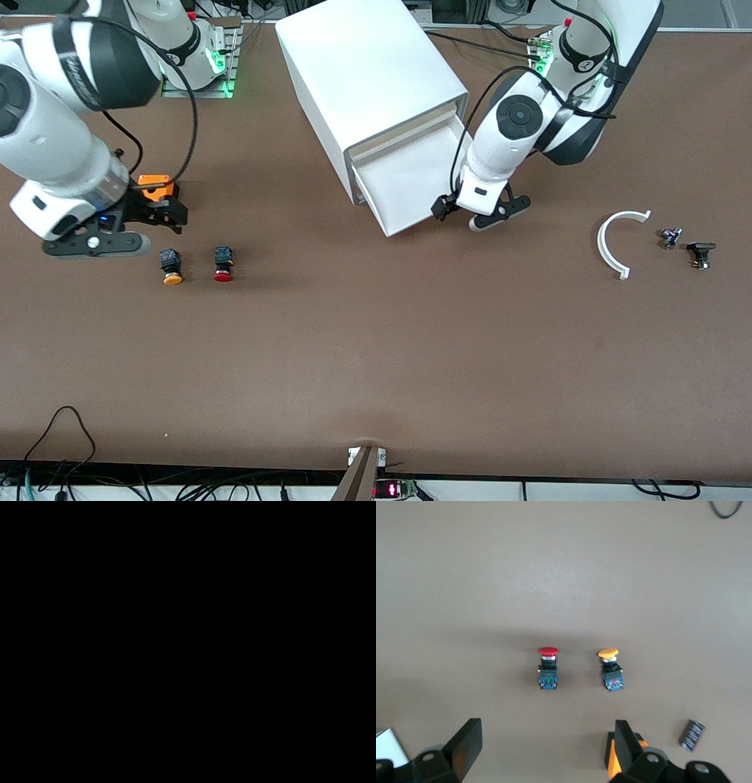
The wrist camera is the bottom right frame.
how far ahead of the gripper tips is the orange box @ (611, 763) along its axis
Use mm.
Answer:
268
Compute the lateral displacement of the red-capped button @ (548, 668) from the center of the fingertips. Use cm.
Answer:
left 2.0
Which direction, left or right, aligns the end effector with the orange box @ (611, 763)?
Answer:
right
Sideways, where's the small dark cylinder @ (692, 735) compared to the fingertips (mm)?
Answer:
right 286
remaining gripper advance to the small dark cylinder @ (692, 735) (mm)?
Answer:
300
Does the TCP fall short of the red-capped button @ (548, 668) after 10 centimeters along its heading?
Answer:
Yes.
